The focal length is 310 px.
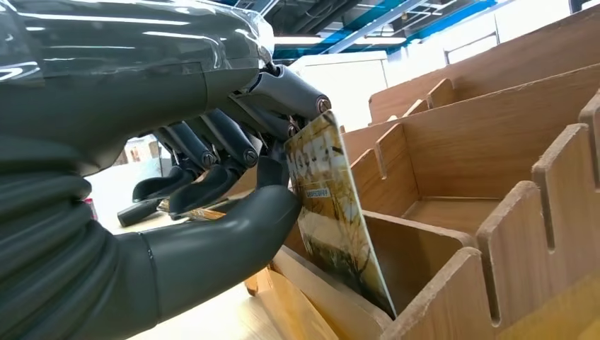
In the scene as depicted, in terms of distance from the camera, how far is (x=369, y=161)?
19.6cm

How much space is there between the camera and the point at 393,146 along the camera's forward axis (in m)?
0.207

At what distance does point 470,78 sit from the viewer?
0.215 meters

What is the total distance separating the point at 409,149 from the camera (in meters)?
0.214

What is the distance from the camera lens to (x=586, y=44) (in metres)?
0.160

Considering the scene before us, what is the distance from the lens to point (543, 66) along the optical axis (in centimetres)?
17.8
